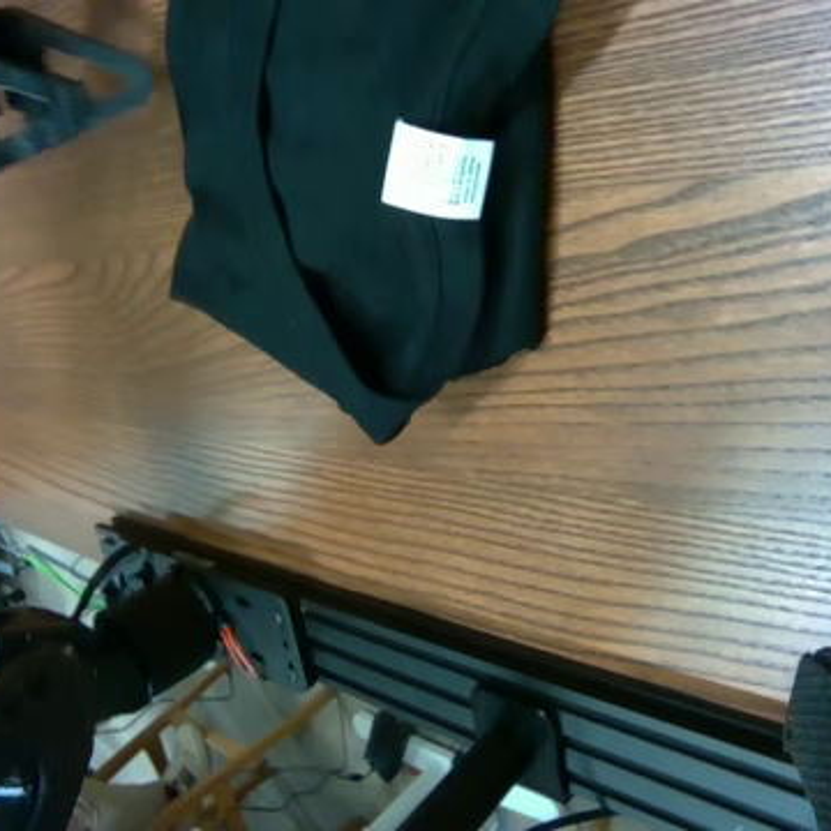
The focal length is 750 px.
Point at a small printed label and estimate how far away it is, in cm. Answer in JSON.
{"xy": [435, 185], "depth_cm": 24.1}
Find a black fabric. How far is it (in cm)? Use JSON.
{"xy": [384, 296], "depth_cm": 31.5}
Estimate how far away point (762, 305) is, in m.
0.241
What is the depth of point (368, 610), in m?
0.414
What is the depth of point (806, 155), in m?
0.219
